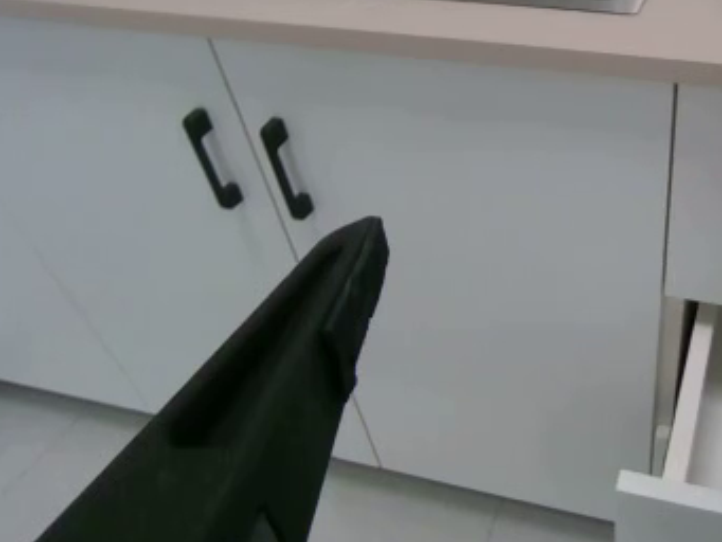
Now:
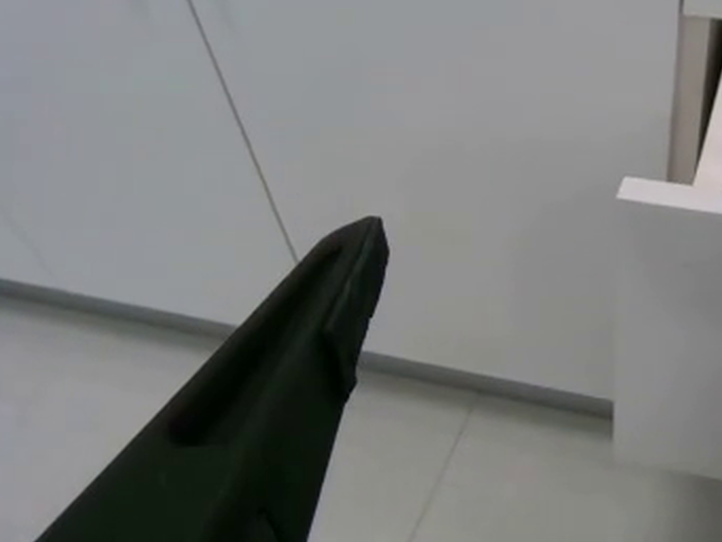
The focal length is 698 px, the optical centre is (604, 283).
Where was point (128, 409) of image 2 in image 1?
hidden
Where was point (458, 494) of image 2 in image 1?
out of view
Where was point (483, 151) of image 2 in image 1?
[515, 360]
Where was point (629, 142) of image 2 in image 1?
[626, 364]
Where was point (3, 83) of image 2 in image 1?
[134, 287]
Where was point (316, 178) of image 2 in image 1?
[382, 365]
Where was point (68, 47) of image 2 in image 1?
[192, 272]
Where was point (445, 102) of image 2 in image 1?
[487, 330]
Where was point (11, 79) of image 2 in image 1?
[142, 285]
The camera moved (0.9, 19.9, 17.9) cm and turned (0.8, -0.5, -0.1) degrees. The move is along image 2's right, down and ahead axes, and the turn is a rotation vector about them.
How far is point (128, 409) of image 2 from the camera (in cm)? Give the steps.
Same point in image 1: hidden, so can't triangulate
Depth by eye: about 84.5 cm
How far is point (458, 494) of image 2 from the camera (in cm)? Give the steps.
Same point in image 1: out of view, so can't triangulate
Depth by eye: about 77.0 cm
